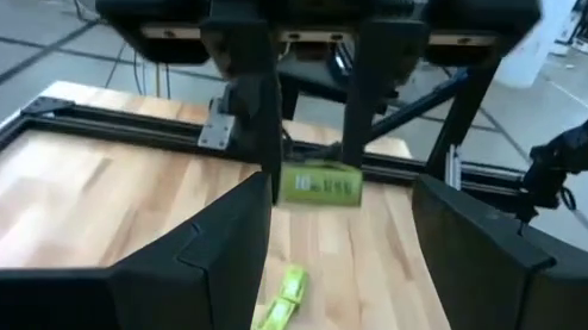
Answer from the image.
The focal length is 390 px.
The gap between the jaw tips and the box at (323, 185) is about 0.030 meters.
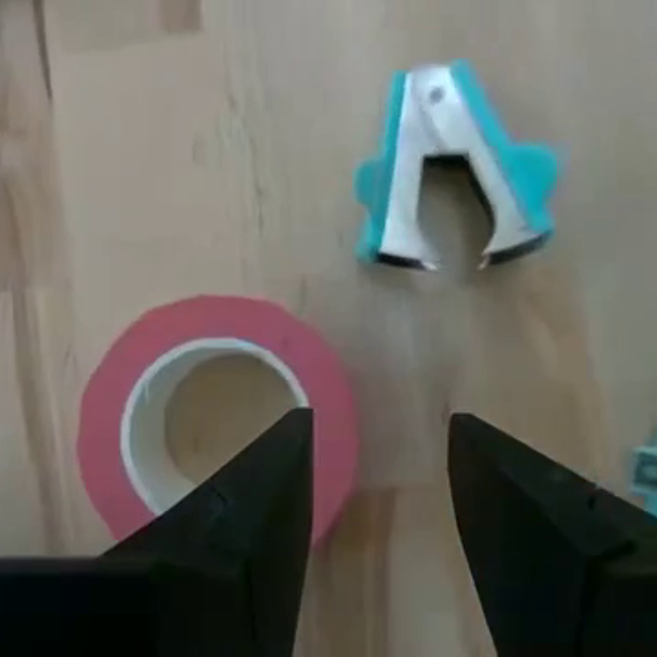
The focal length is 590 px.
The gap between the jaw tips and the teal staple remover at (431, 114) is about 0.079 meters.
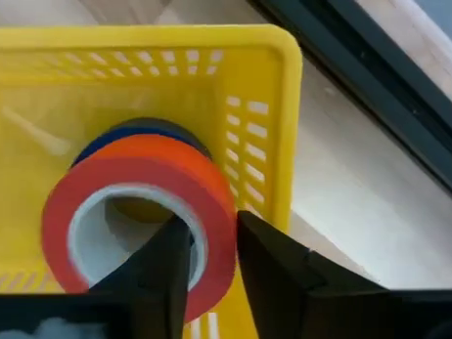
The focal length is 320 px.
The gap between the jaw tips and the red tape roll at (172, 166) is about 0.033 meters.
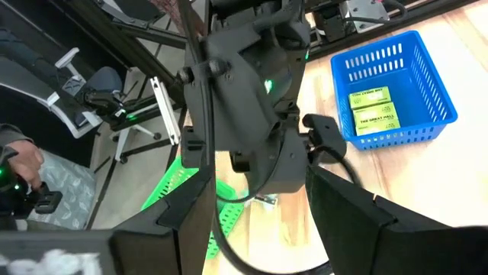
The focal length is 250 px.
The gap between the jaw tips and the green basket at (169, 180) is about 0.356 meters.
